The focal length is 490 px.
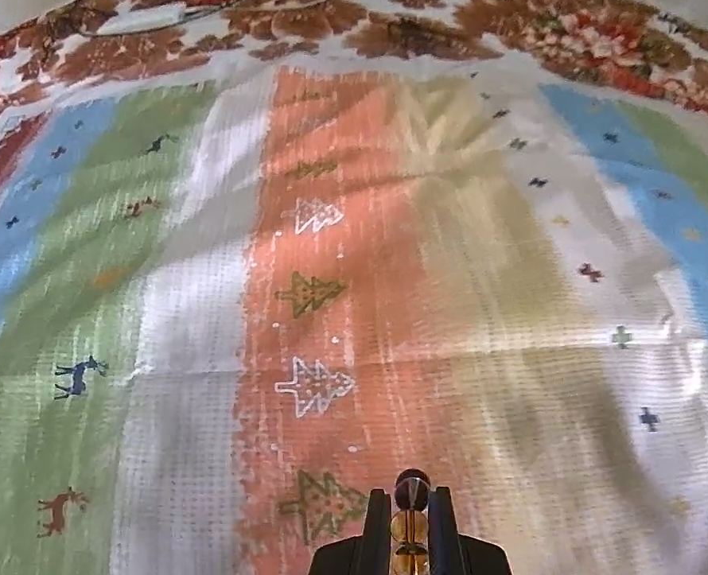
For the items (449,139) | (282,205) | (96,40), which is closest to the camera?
(282,205)

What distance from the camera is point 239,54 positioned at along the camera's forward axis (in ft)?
1.909

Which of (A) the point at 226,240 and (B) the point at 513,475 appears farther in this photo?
(A) the point at 226,240

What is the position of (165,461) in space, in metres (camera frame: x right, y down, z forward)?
(-0.098, 0.083, 0.224)

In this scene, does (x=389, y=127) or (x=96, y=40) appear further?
(x=96, y=40)

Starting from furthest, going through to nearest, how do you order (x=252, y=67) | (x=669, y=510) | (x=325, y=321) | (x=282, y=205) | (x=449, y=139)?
(x=252, y=67), (x=449, y=139), (x=282, y=205), (x=325, y=321), (x=669, y=510)

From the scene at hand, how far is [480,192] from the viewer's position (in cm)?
38.4

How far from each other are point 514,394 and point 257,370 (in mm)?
143

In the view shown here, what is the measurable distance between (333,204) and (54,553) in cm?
29.2

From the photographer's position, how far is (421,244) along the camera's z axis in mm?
336

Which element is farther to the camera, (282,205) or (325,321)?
(282,205)

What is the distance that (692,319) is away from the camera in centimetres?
29.3

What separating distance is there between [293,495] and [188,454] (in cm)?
5.9

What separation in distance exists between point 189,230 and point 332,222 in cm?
10.5

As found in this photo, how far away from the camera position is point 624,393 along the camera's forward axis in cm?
25.2

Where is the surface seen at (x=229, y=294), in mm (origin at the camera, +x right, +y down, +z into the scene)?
(-78, 3, 301)

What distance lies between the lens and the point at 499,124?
0.464 metres

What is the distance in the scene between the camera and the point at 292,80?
508 millimetres

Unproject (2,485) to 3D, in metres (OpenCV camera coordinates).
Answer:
(-0.203, 0.096, 0.207)

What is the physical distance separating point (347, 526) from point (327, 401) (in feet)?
0.228

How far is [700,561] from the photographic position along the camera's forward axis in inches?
7.16

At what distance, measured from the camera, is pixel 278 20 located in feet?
2.115

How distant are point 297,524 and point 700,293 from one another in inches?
13.15
